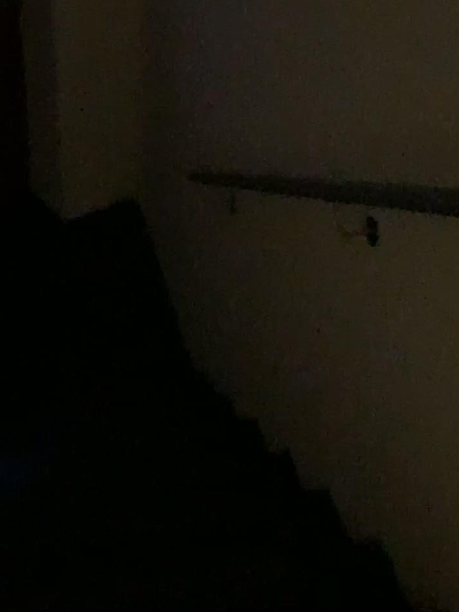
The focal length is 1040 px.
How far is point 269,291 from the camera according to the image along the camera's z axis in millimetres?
2796

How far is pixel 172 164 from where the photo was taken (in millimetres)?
3899

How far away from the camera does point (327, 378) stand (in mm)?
2438

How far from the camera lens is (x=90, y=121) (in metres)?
4.46

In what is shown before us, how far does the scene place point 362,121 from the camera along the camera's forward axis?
6.62ft

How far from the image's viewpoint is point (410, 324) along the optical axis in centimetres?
194

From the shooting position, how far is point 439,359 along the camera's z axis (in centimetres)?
183

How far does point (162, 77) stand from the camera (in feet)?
12.7

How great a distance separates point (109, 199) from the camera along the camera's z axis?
15.7 ft

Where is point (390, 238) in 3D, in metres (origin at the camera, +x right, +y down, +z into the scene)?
(0.30, -0.13, 1.99)
